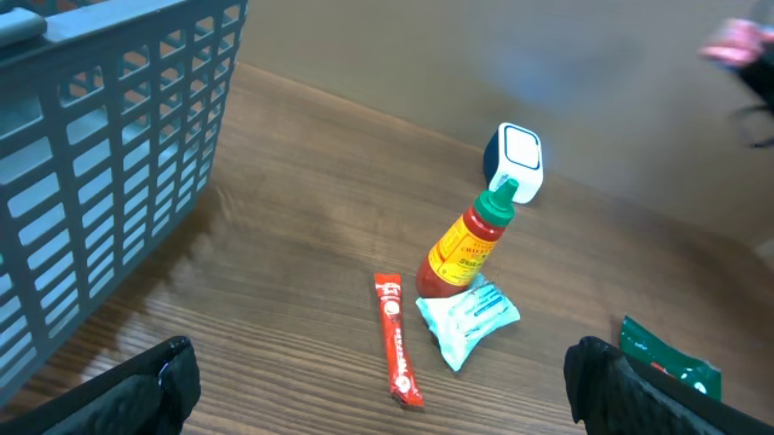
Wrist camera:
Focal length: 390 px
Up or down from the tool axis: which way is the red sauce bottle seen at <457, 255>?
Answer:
Move down.
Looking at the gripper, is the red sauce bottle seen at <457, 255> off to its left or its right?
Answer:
Right, no doubt.
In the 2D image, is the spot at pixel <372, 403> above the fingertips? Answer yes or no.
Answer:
No.
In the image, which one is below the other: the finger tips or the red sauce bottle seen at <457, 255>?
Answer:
The finger tips appear below the red sauce bottle seen at <457, 255> in the image.
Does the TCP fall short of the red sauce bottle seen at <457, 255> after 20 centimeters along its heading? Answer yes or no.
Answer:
yes
